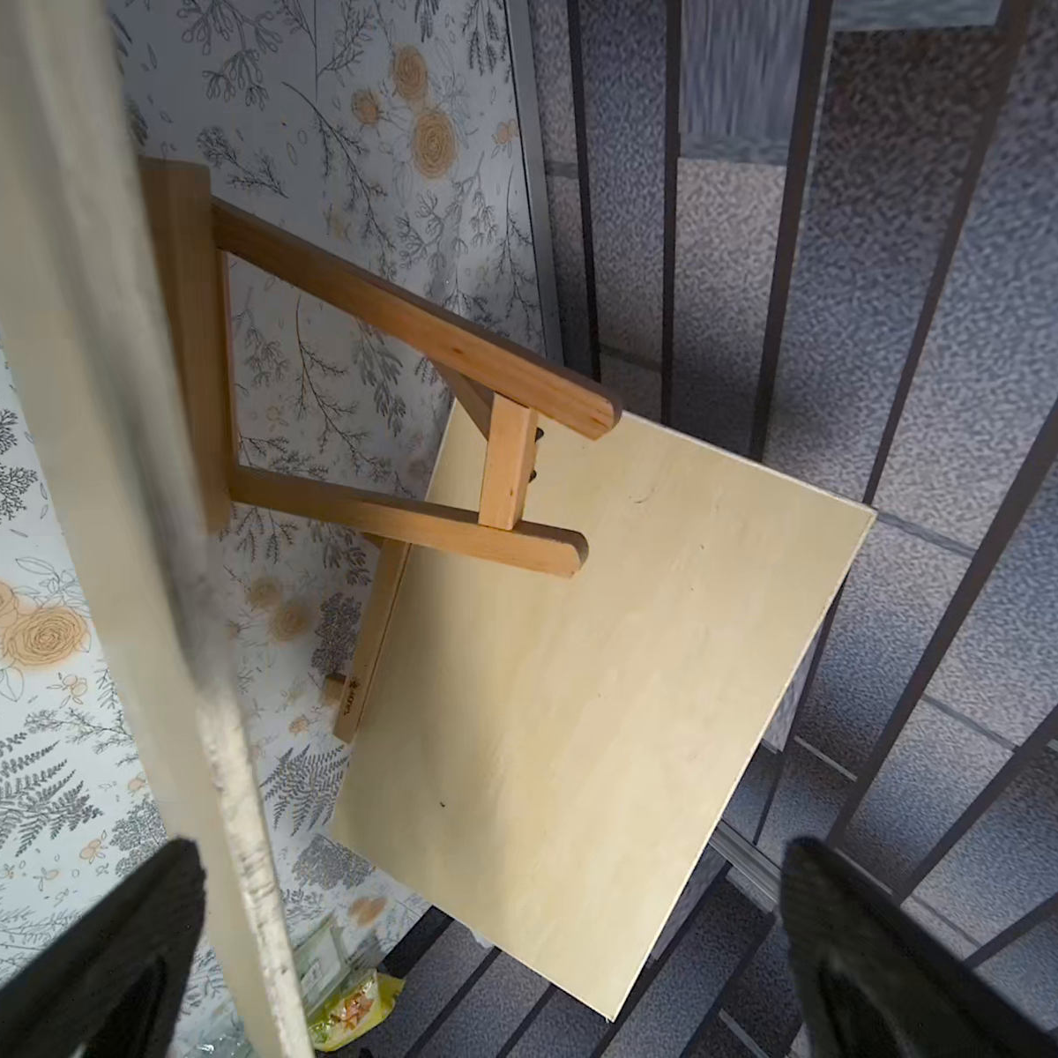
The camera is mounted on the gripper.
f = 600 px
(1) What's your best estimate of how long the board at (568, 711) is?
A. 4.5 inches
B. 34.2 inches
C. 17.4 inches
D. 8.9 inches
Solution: C.
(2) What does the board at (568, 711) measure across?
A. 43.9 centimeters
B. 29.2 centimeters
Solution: B.
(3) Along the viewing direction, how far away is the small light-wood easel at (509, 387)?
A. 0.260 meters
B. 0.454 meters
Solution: A.
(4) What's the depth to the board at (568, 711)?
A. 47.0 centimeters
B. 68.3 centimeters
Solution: A.
